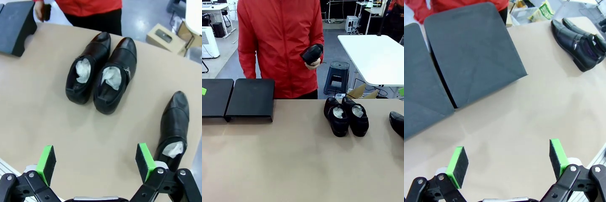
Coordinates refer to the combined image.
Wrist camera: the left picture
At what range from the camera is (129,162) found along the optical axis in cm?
41.6

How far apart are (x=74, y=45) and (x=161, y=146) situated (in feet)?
1.49

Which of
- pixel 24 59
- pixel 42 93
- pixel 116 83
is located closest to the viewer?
pixel 116 83

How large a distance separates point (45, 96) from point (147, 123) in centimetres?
34.6

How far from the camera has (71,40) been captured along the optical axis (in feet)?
1.82

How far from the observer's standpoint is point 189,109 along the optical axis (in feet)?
1.42

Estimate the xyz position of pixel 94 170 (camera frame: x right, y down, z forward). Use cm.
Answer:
(-1.7, 20.6, 42.1)

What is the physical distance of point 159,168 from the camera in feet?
0.31

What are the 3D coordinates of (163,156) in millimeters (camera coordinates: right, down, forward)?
(154, 136, 337)

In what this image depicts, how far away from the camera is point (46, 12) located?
1.964ft

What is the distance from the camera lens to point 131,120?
44.8 cm

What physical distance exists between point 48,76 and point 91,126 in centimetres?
23.9

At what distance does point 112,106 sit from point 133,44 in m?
0.23

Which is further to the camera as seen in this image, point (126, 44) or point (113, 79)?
point (126, 44)

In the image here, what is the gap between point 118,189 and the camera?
0.40 meters

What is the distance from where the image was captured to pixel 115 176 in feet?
1.34

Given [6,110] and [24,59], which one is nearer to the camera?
[6,110]
